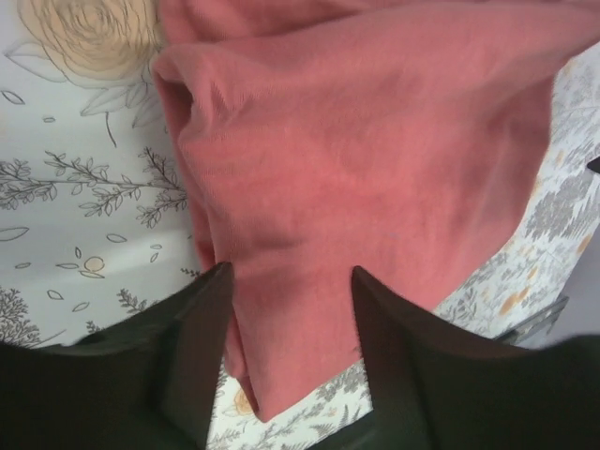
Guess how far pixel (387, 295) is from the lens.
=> approximately 10.8 cm
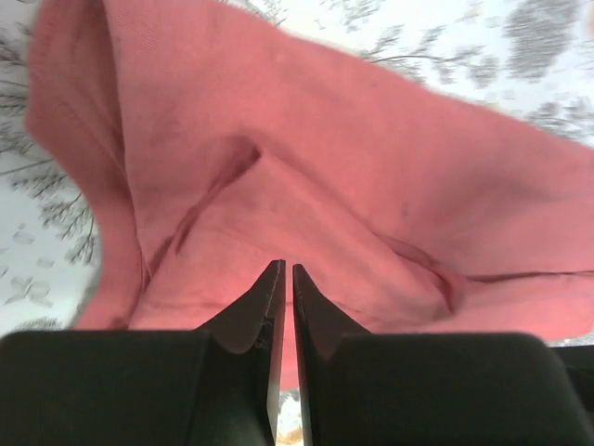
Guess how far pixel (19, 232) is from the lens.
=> approximately 15.6 cm
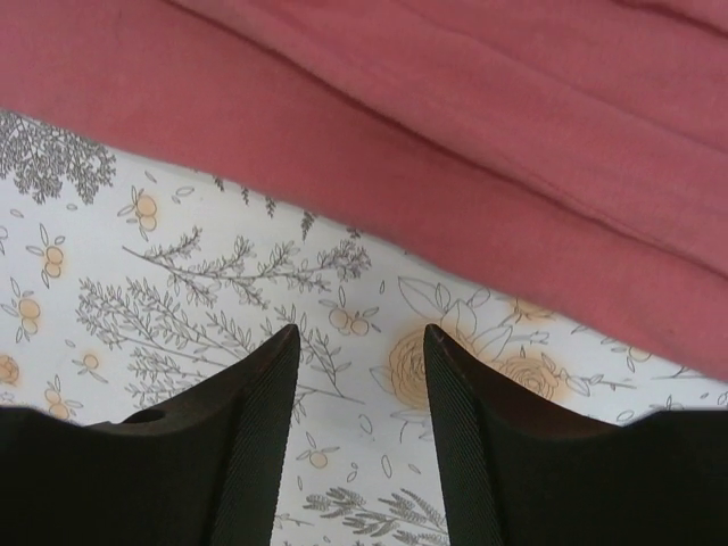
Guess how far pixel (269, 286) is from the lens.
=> approximately 20.8 cm
